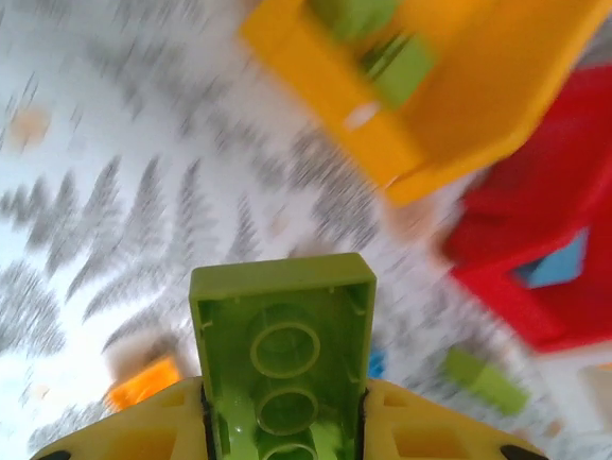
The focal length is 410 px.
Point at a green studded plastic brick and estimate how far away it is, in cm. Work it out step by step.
Position in the image: (283, 326)
Edges: (204, 380), (365, 380)
Span in the image = 365 - 204 = 161 px
Real span ≈ 3.1 cm
Depth = focal length × real span / span in the image = 410 × 3.1 / 161 = 7.9 cm
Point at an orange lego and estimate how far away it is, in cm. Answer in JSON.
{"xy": [162, 374], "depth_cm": 19.6}
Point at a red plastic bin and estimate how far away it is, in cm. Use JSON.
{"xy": [546, 192], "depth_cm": 22.6}
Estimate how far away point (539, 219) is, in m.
0.221
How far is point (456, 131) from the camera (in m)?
0.204
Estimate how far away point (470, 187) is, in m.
0.281
